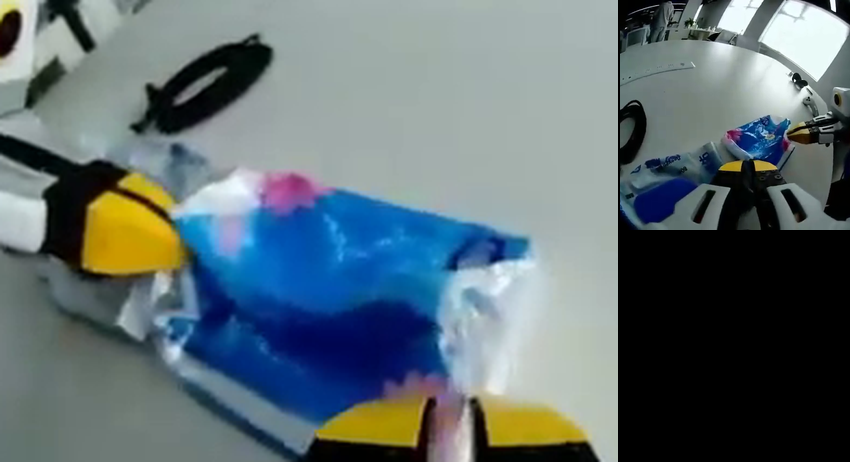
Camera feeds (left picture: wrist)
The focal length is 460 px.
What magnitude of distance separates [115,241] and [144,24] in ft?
2.052

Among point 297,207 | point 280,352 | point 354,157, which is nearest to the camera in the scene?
point 280,352

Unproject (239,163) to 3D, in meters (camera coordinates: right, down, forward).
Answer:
(-0.043, -0.039, 0.272)

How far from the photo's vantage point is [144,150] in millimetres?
322

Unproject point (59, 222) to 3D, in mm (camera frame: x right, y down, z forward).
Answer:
(-107, -1, 173)

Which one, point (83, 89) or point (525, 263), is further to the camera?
point (83, 89)

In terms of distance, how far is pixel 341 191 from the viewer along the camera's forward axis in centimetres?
19.9

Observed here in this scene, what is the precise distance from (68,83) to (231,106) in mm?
510

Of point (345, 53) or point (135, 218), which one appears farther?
point (345, 53)

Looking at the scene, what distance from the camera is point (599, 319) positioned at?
5.04 inches

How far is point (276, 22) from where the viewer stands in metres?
0.406

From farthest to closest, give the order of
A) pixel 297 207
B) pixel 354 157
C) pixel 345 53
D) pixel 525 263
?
pixel 345 53 > pixel 354 157 > pixel 297 207 > pixel 525 263

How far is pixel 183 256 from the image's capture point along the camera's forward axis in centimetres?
18.6

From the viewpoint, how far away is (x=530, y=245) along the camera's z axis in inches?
6.16

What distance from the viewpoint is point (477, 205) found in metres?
0.180

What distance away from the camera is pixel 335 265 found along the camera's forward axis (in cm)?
17.6

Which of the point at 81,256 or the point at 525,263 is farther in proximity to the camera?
the point at 81,256

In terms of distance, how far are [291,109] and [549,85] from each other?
15.8 centimetres

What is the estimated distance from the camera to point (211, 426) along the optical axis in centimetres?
17.2

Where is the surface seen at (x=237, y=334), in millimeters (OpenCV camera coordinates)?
(-29, 40, 175)

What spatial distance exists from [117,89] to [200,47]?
120 millimetres

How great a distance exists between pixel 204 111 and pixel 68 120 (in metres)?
0.308

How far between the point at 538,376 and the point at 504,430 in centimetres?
5.7
